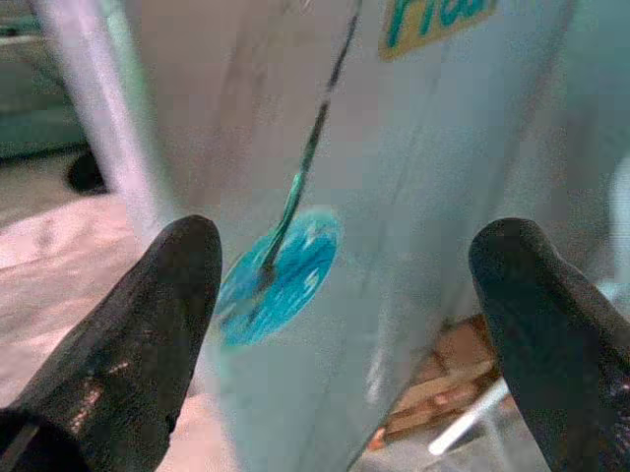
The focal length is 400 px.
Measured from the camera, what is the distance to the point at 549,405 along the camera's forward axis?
2.80 inches

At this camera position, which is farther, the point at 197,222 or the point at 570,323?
the point at 197,222

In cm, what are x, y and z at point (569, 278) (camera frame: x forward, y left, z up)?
(7.4, -4.8, -0.9)

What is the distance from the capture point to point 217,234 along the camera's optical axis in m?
0.102

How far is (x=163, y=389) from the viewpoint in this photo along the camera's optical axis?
0.223 ft

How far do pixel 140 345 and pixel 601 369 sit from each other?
71 mm

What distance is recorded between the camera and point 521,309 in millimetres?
79

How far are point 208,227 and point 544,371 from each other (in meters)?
0.077

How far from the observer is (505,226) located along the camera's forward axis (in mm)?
93

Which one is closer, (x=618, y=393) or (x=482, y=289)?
(x=618, y=393)

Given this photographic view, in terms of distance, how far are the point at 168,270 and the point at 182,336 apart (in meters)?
0.013

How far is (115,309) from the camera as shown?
0.066 metres

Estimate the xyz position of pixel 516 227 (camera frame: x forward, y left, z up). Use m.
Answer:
(0.091, -0.047, 0.001)

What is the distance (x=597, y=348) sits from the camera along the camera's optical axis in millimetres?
61

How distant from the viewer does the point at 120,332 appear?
6.2 centimetres

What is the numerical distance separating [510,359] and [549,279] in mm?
21
